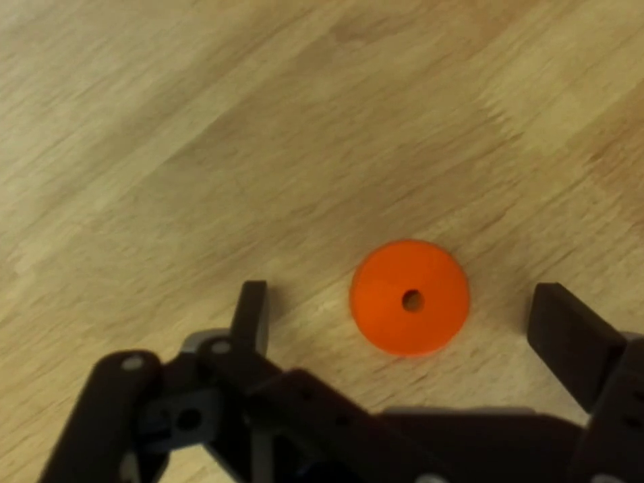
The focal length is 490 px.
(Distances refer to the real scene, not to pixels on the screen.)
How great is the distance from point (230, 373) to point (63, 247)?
0.09 meters

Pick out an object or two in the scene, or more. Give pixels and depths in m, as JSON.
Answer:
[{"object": "disc", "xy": [385, 301], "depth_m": 0.155}]

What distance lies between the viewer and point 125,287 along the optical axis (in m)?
0.16

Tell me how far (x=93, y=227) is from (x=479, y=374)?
138 millimetres

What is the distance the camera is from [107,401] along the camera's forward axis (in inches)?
3.70

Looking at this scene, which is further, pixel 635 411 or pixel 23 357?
pixel 23 357

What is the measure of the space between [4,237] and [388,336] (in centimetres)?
13.0

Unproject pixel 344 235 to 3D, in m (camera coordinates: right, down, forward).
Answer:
(0.007, -0.002, 0.164)

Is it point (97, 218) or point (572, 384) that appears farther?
point (97, 218)

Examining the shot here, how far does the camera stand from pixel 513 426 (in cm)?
9.3

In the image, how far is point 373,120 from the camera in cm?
16.3

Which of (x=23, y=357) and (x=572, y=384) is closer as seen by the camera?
(x=572, y=384)

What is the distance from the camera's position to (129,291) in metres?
0.16

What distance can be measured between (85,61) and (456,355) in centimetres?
15.6

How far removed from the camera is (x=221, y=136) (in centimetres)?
16.2

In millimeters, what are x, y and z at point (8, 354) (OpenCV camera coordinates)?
(-106, 38, 163)

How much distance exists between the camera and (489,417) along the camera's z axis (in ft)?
0.32

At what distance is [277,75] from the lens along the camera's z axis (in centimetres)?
16.1
